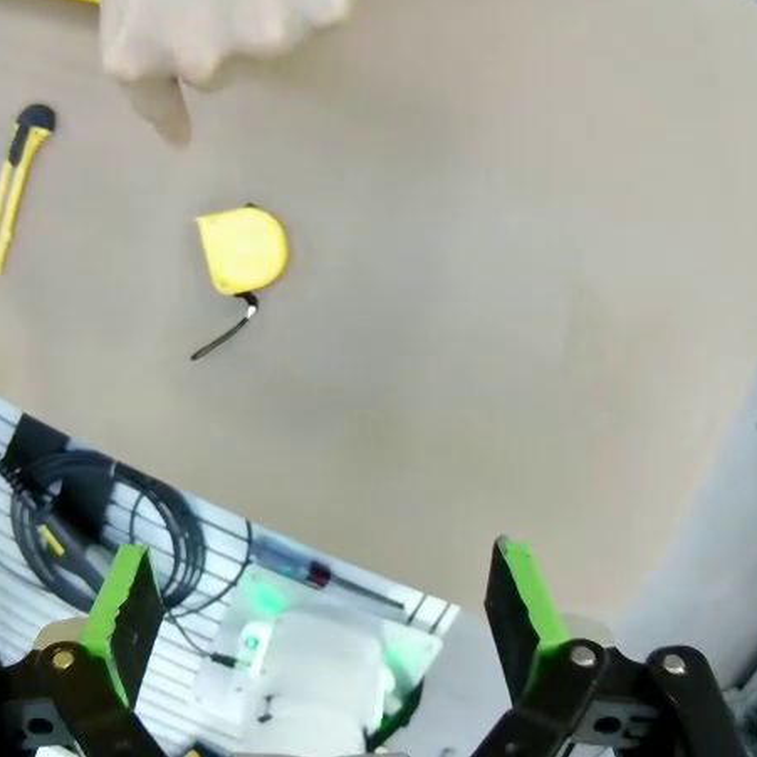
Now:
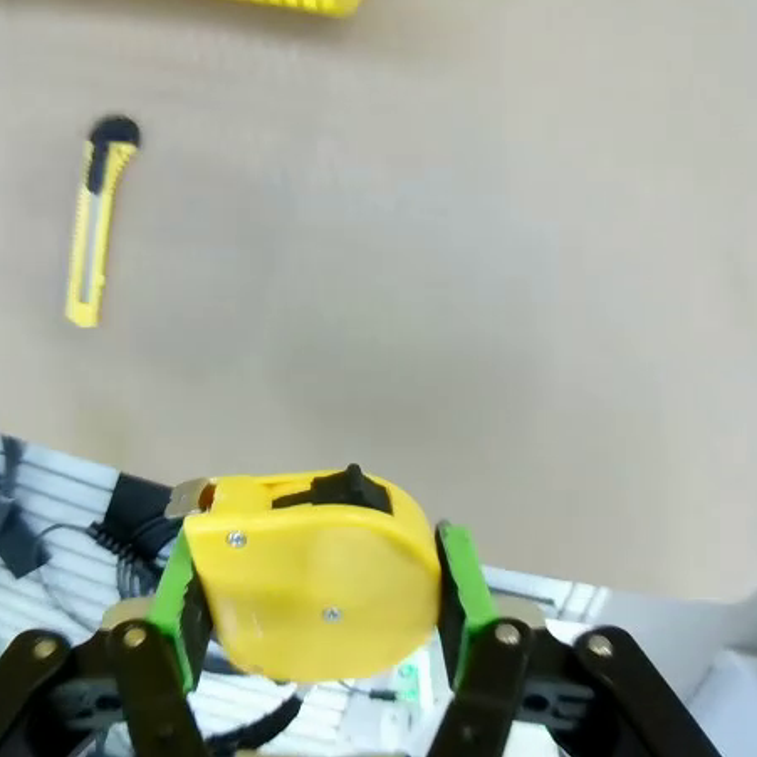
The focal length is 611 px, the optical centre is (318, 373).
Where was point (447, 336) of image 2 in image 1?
[276, 324]
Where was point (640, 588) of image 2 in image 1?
[453, 599]
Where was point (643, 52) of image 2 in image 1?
[509, 85]
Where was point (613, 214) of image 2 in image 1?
[449, 233]
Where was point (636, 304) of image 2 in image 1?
[464, 321]
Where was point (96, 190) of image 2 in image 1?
[14, 162]
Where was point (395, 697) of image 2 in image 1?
[234, 664]
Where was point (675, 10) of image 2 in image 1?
[554, 47]
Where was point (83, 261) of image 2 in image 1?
out of view
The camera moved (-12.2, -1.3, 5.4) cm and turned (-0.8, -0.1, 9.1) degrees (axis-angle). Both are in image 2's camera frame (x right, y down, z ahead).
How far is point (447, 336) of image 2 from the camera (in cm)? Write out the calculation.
Same point in image 1: (276, 324)
Lens distortion: small
Corrected for the turn = (276, 324) rotated by (0.8, 0.1, -9.1) degrees = (269, 323)
Shift in x = 269 - 447 = -178 px
Pixels from centre = 269 - 318 = -49 px
Depth = (focal length × move right - pixels from centre × move ahead) / shift = (611 × (-12.2) - (-49) × 5.4) / (-178) = (-7454.2 - (-264.6)) / (-178) = -7189.6 / (-178) = 40.4 cm
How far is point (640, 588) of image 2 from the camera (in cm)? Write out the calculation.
Same point in image 1: (453, 599)
Lens distortion: too large to triangulate
Depth ≈ 43.4 cm
